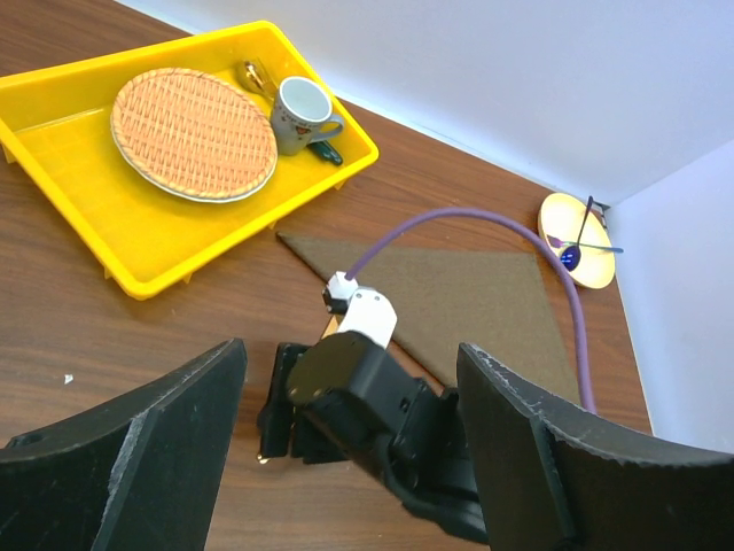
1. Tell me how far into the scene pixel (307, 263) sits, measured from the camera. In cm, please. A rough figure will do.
about 56 centimeters
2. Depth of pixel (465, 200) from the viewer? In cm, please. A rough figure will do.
about 76 centimeters
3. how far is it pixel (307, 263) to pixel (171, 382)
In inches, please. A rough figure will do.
about 18 inches
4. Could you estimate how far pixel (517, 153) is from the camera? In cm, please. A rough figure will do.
about 88 centimeters
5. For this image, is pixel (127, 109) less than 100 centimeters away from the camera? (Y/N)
Y
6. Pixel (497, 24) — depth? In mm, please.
about 640 millimeters
